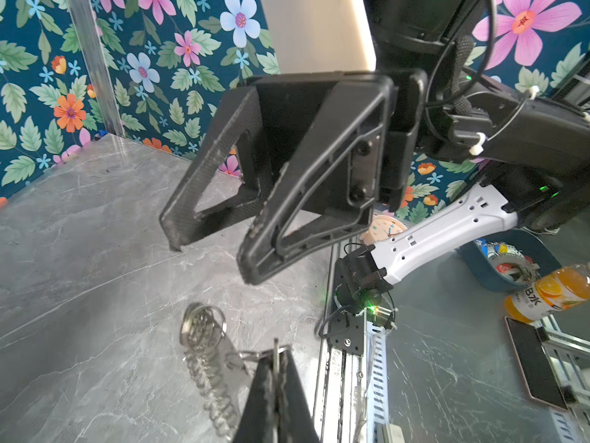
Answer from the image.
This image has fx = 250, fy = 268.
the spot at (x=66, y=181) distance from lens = 0.55 m
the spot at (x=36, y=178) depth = 0.55 m
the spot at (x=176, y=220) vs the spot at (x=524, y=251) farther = the spot at (x=524, y=251)
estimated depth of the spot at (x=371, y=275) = 0.44 m
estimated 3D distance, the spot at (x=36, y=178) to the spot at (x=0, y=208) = 0.10 m
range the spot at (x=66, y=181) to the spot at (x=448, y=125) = 0.75 m
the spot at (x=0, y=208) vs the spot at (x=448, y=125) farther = the spot at (x=0, y=208)
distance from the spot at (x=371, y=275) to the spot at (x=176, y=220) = 0.40 m
